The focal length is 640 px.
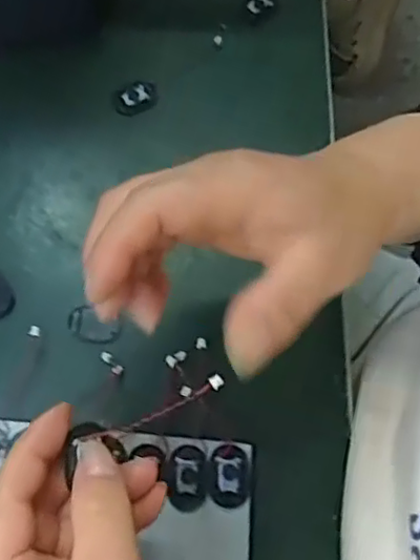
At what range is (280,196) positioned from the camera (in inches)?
9.20

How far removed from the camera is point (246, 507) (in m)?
0.316

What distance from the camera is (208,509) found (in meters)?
0.315

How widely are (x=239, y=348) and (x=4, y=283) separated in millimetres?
185

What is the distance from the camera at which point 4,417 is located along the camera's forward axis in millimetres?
322

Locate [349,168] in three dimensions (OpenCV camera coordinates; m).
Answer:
(0.057, -0.047, 0.270)

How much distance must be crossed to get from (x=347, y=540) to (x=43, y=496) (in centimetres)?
14.2

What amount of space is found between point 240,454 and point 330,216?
0.452 ft

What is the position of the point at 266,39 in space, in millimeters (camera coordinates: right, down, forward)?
(37, -161, 424)

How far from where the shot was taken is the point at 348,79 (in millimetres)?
1295

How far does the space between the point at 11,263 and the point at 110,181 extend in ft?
0.247

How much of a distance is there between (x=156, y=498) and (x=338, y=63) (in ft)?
3.746

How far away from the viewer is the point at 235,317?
22.1 cm

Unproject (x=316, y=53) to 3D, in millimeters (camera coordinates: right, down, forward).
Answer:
(69, -151, 424)

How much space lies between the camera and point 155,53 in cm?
40.8

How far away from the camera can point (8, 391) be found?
0.328 meters

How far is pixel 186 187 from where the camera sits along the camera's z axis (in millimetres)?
225
